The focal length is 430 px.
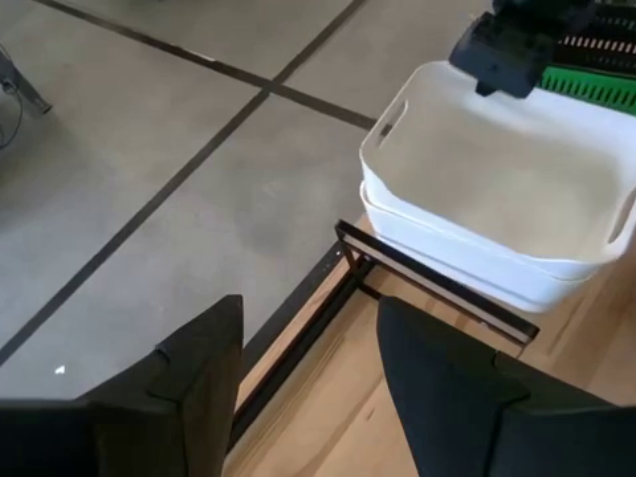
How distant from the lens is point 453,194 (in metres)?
0.42

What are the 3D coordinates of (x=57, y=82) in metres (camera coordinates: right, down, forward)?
(-1.815, -1.086, 2.825)

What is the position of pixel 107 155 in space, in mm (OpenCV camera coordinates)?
(-1177, -463, 2300)

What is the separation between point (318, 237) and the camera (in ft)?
5.73

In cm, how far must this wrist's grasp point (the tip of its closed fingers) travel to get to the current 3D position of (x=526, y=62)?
25.6

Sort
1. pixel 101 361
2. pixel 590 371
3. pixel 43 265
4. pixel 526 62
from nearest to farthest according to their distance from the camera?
pixel 526 62 < pixel 590 371 < pixel 101 361 < pixel 43 265

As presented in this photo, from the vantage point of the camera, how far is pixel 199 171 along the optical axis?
209.1 cm

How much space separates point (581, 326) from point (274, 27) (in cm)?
261.7

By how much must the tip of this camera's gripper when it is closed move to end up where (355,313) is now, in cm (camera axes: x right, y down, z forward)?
(4.8, 8.0, 47.1)

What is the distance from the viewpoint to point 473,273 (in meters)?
0.37

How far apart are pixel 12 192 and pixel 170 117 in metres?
1.00

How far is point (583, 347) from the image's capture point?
0.51 m

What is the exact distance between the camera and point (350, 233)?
1.481 ft

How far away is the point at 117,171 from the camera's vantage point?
7.258 feet

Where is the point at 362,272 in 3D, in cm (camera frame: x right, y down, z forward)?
(5.9, 4.6, 59.6)

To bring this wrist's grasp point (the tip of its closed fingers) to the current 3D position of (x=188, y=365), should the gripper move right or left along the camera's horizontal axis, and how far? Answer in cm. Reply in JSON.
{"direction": "left", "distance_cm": 2.1}

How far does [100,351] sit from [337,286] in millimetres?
1430

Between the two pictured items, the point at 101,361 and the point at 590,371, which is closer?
the point at 590,371

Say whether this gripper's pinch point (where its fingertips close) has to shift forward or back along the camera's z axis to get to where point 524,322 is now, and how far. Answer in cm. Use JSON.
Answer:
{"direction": "forward", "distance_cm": 25.9}

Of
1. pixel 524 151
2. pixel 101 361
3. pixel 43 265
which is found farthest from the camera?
pixel 43 265

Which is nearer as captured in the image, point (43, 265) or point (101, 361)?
point (101, 361)

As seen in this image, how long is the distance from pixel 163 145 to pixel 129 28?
1424 mm

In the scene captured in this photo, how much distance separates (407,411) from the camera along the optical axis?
0.09 m

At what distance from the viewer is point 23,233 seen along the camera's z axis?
2091mm

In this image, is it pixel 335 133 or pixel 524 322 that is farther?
pixel 335 133

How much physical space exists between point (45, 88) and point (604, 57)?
332.6 cm

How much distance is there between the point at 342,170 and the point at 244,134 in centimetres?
59.5
